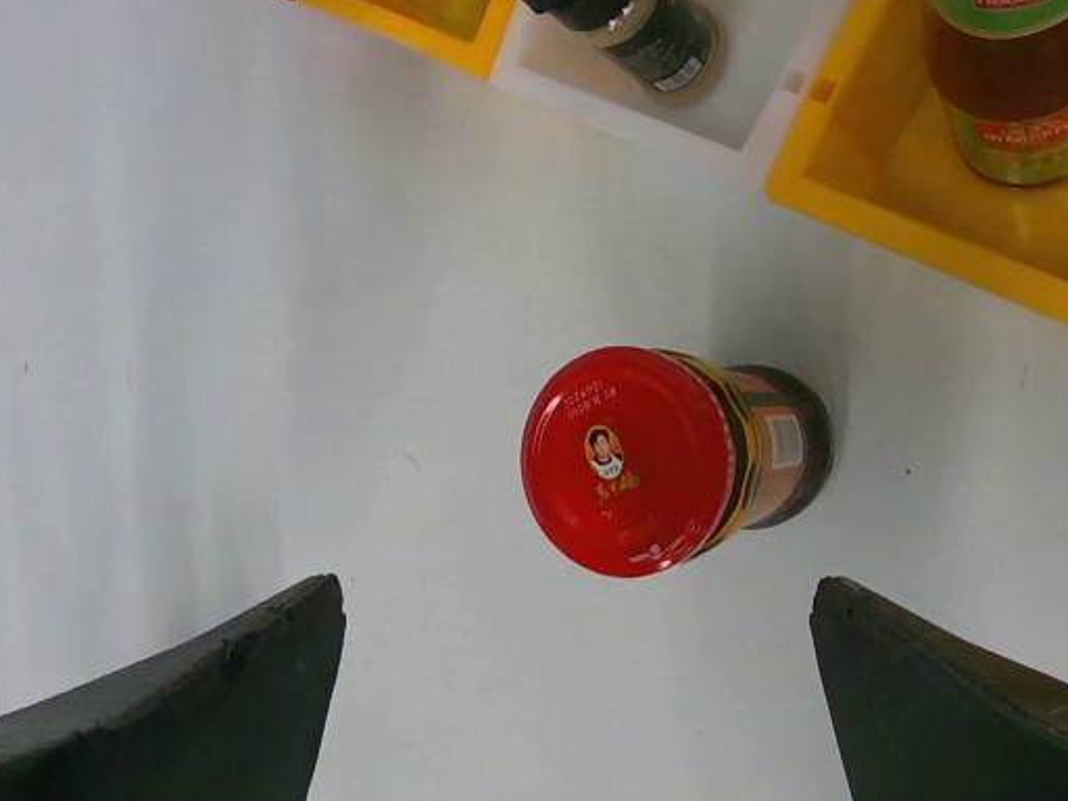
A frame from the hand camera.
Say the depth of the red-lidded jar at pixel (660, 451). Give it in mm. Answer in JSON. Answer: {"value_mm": 223}
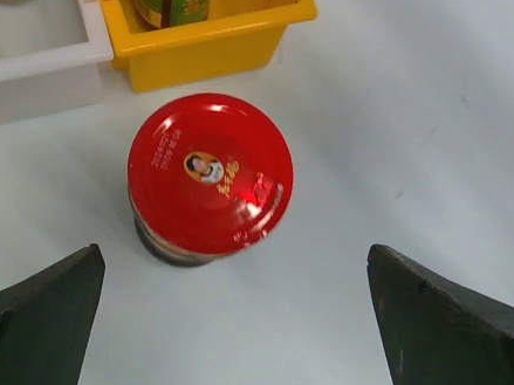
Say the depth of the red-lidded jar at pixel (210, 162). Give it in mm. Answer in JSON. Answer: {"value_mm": 178}
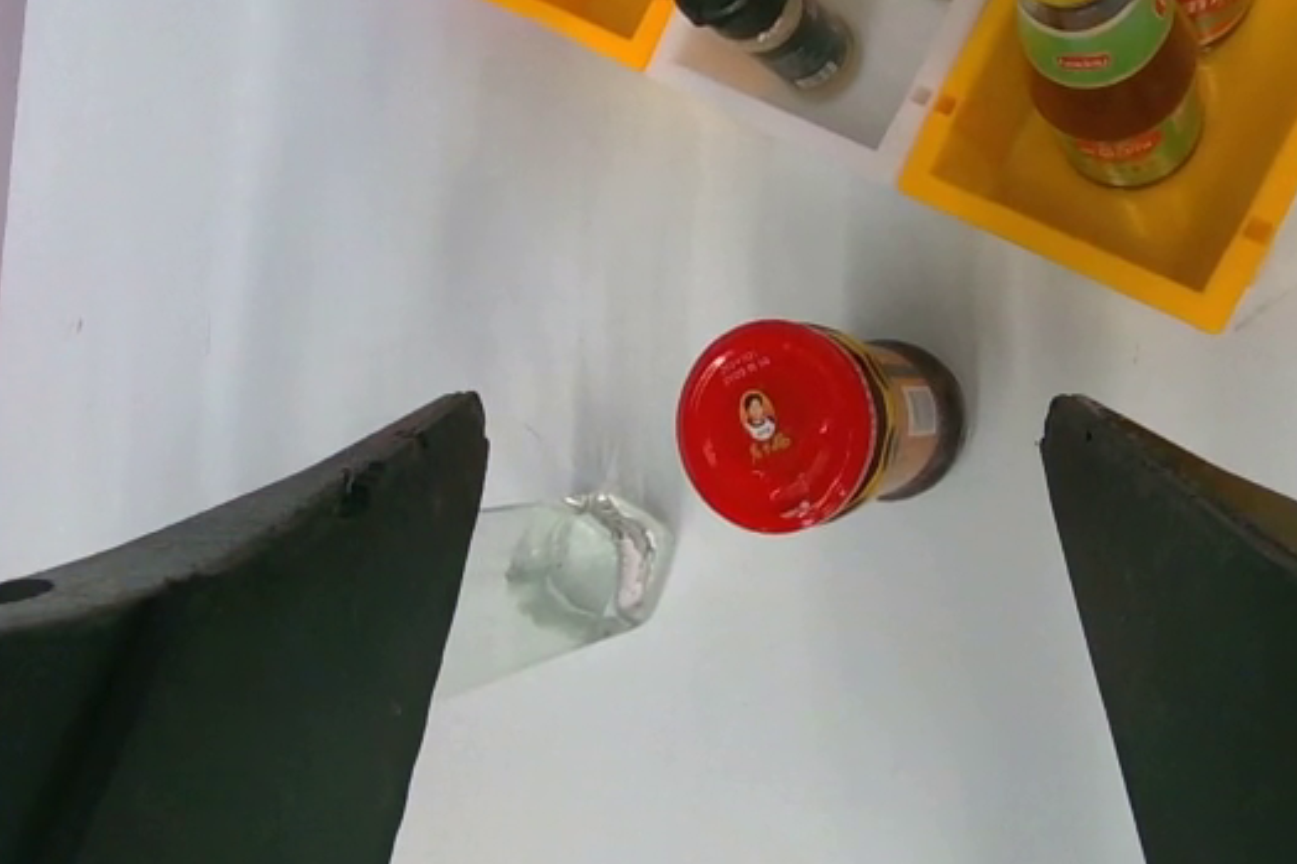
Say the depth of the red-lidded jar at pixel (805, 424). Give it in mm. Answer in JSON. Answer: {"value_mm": 291}
